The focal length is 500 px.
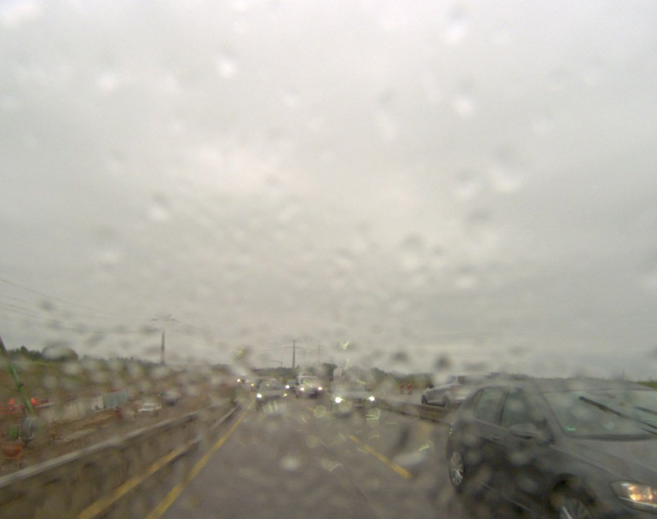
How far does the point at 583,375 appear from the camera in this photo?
3922 cm

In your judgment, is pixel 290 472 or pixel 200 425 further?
pixel 200 425

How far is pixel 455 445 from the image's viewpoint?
6.15 metres

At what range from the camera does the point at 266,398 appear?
25.5 m

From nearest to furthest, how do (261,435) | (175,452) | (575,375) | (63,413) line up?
(175,452), (261,435), (575,375), (63,413)

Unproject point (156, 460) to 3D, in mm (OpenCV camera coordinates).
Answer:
(-2895, 3303, 7645)

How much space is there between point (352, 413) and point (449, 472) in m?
14.0

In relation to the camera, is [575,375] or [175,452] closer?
[175,452]

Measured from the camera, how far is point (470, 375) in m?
16.5

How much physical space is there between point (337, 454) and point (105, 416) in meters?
67.4

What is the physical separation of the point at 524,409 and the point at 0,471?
3470 cm

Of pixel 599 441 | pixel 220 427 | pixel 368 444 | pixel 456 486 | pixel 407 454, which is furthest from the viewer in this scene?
pixel 220 427

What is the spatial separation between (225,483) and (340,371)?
122ft

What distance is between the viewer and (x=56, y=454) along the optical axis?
34.2m

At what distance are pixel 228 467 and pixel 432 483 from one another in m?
3.87

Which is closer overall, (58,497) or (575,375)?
(58,497)

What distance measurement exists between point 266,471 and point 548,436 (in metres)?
4.82

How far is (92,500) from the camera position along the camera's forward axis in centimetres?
483

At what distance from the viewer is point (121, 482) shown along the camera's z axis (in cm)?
579

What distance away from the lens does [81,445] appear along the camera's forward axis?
4221 centimetres

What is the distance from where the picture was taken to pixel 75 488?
4.42 meters

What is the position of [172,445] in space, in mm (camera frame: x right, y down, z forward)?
(-3017, 3520, 8842)

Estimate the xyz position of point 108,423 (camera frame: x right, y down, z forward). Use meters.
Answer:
(-28.86, 20.89, 59.86)
